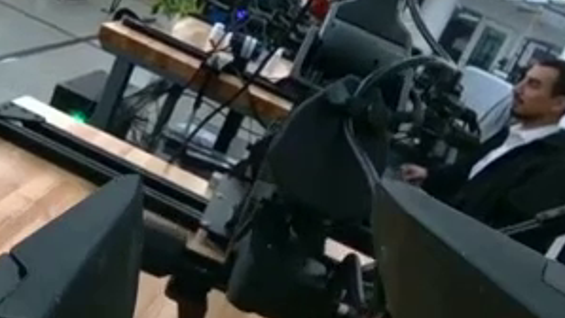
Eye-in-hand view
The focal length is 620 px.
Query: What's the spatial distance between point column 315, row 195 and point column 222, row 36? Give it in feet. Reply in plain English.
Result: Approximately 5.9 feet.
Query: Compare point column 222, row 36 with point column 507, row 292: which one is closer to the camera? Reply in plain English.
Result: Point column 507, row 292 is closer.
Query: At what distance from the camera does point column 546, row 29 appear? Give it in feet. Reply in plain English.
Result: Roughly 16.4 feet from the viewpoint.
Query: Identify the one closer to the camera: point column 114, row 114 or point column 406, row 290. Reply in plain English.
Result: Point column 406, row 290 is closer.
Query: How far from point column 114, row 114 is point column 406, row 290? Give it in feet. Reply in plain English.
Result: About 6.2 feet apart.
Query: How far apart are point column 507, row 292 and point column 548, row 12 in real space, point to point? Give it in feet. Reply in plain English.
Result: Close to 17.8 feet.
